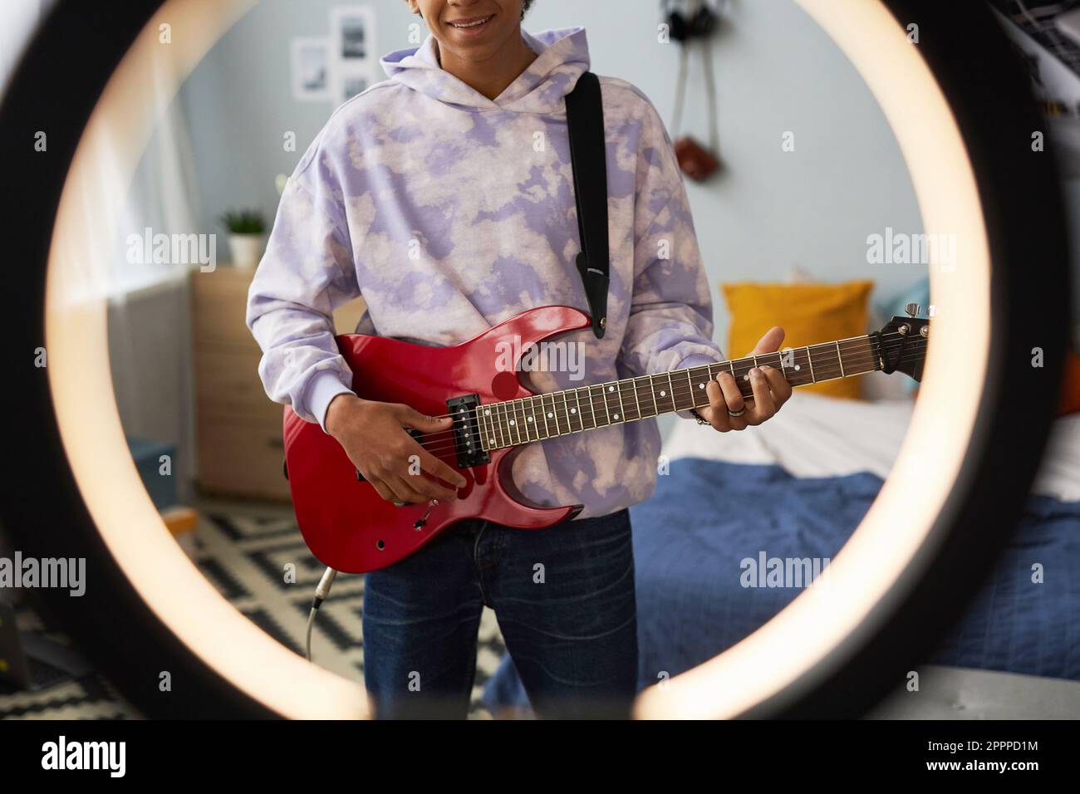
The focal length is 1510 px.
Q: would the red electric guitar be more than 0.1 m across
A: Yep
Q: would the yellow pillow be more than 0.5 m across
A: Nope
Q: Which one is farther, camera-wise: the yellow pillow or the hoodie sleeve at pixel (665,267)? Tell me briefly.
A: the yellow pillow
